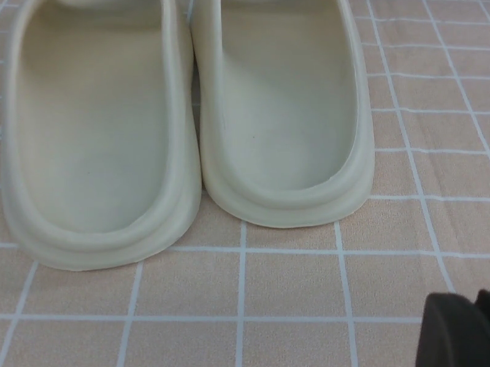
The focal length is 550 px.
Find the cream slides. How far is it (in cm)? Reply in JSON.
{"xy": [284, 94], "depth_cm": 34.3}
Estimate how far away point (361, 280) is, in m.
0.27
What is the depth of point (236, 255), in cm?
28.2
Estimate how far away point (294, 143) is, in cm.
31.5
